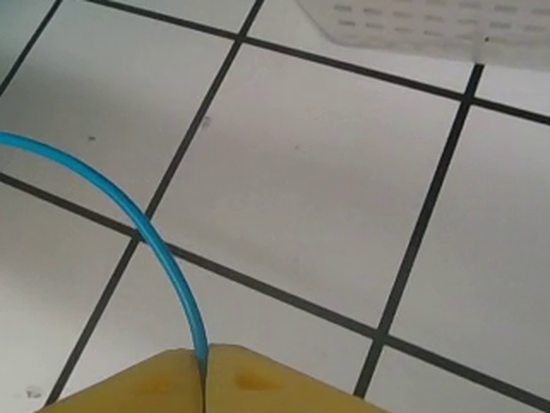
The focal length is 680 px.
Prompt: depth from camera for pixel (460,47)
[inches] Just the number.
Response: 10.2

Prompt: Which is closer to where the photo was taken from, pixel (463,403) or pixel (394,95)?
Response: pixel (463,403)

Prompt: Nearer to camera: pixel (525,381), or pixel (12,175)?
Response: pixel (525,381)

Prompt: Tell me the distance from the camera to pixel (413,249). [inches] Just the number.
Response: 10.0

Prompt: Is pixel (96,225) less than 18 in out from the lens?
Response: yes

